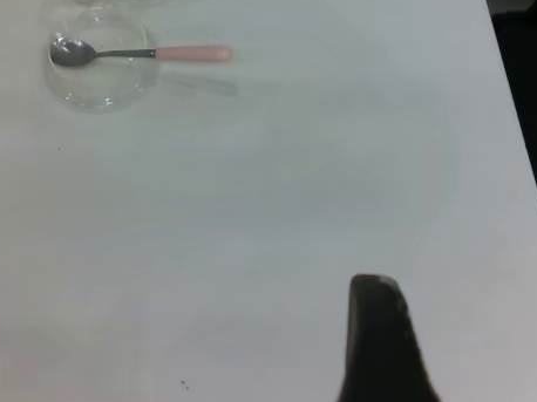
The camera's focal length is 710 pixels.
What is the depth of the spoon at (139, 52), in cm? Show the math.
Physical size ≈ 13.7 cm
Endpoints: (49, 52), (231, 52)
Size in the image = 231 - 49 = 182 px
Distance = focal length * physical size / size in the image = 710 * 13.7 / 182 = 53.4 cm
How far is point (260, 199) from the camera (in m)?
0.495
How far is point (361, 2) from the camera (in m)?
0.579
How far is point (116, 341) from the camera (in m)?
0.446
